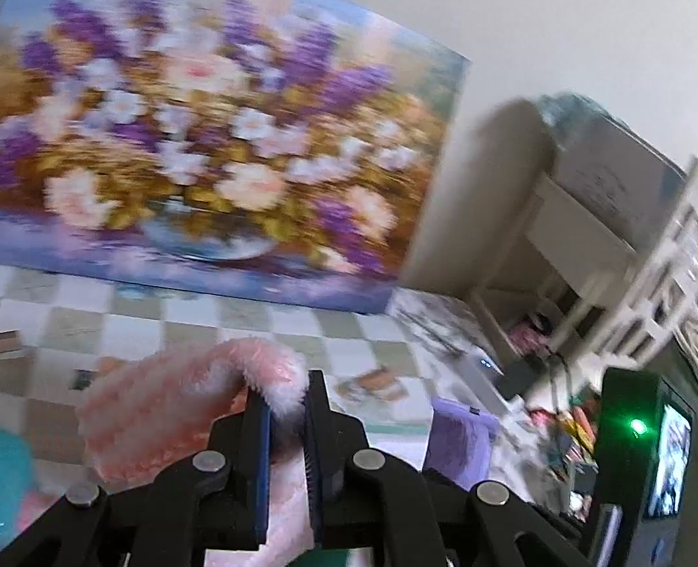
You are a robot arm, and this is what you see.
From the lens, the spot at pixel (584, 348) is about 52.8 cm away.
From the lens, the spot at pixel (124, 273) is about 43.2 cm away.
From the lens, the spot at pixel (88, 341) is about 35.5 cm away.
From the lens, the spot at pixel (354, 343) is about 53.4 cm away.
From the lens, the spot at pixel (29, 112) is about 30.8 cm away.
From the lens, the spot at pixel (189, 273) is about 46.6 cm away.
